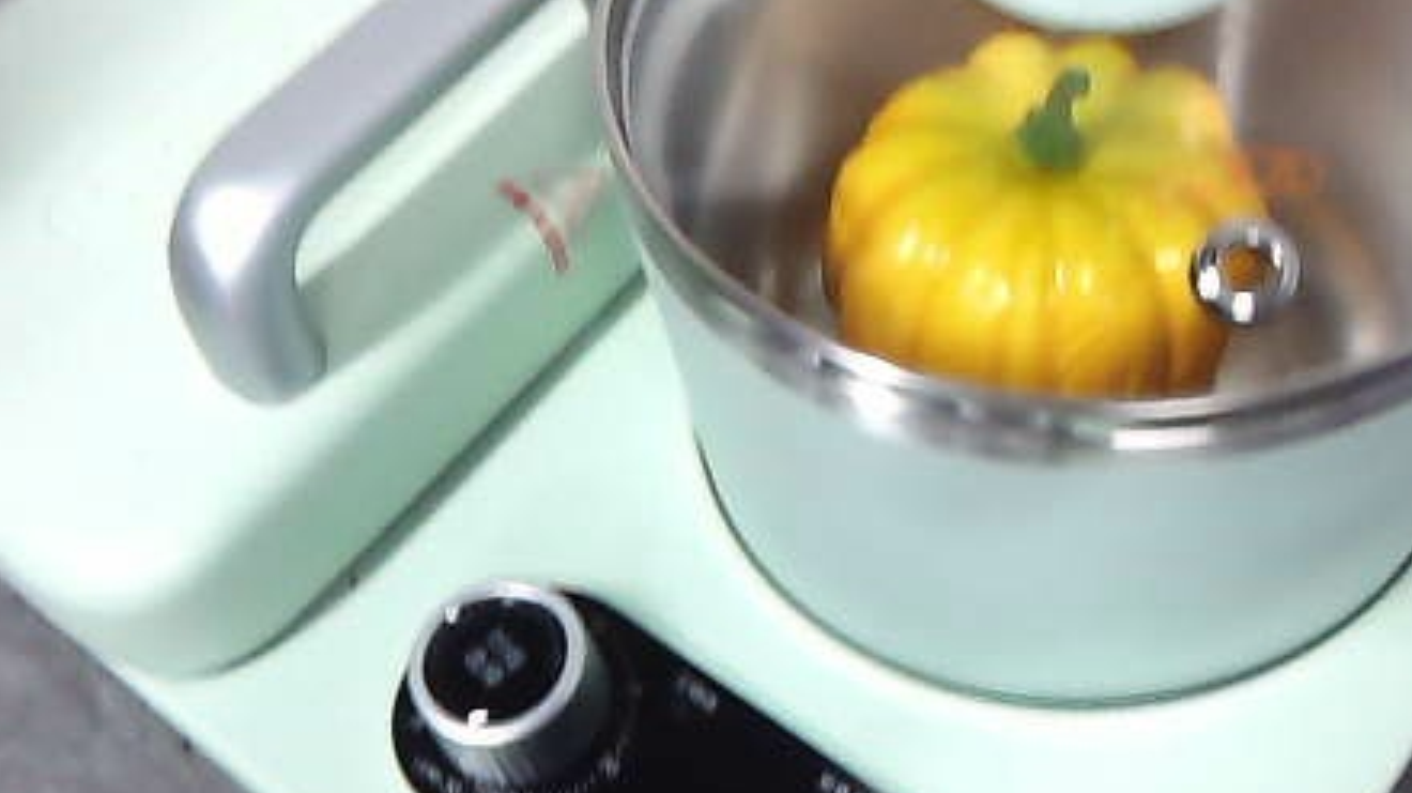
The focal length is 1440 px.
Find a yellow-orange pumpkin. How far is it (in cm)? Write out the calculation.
Pixel: (1044, 213)
Edges: (857, 144), (1189, 272)
Apparent span = sqrt((1189 - 857)^2 + (272 - 144)^2) = 356 px
Real span: about 6.6 cm
Distance = focal length * real span / apparent span = 1440 * 6.6 / 356 = 26.7 cm
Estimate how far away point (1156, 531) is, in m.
0.212
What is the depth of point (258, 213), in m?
0.256
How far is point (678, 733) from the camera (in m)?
0.271
